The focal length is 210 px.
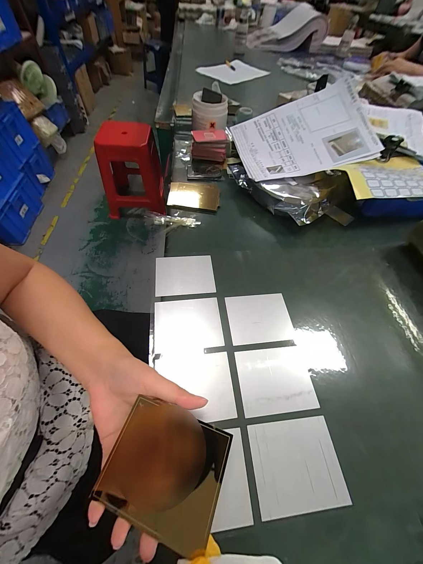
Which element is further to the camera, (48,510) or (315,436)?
(48,510)

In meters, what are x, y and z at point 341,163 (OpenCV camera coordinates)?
(0.287, -0.261, 0.453)

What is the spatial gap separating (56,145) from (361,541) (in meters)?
2.45

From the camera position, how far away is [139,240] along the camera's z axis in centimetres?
135.4

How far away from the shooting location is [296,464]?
23.4 cm

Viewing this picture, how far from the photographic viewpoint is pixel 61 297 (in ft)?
0.94

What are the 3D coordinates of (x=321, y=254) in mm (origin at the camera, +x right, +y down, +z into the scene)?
(216, -53, 404)

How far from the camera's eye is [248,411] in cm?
25.8

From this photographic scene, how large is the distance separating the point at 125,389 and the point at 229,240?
0.30 meters

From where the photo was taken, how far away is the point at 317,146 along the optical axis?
0.48 m

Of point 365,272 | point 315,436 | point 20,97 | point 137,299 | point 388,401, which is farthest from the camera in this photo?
point 20,97

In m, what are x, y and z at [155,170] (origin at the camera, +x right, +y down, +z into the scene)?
(-0.318, -0.630, 1.160)

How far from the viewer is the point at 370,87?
75.3 centimetres

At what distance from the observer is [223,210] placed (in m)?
0.46

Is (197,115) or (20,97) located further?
(20,97)

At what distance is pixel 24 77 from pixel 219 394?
2382 millimetres

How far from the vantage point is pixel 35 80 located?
148.4 cm

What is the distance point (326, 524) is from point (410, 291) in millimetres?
375

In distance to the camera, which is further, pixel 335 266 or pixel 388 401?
pixel 335 266

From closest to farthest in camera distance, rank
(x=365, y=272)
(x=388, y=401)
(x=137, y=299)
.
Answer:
(x=388, y=401) < (x=365, y=272) < (x=137, y=299)

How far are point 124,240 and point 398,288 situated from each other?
135.8 cm

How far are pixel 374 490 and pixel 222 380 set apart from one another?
0.20 meters

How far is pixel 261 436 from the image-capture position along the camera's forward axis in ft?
0.81
